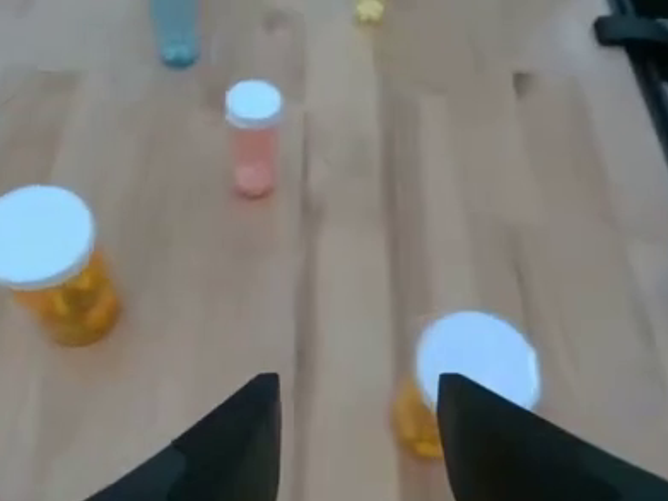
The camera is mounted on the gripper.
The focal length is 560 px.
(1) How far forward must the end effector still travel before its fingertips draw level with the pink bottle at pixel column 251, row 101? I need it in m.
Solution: 0.178 m.
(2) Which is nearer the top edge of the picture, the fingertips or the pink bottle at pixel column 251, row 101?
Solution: The pink bottle at pixel column 251, row 101.
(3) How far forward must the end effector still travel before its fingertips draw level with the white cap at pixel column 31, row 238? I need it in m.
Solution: 0.108 m.
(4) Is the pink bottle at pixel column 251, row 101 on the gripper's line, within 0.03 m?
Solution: No.
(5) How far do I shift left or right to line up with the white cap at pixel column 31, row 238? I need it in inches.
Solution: Left by 4.6 in.
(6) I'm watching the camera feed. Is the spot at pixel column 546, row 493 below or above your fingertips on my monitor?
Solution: Below.
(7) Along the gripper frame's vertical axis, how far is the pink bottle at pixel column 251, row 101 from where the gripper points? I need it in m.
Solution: Up by 0.056 m.
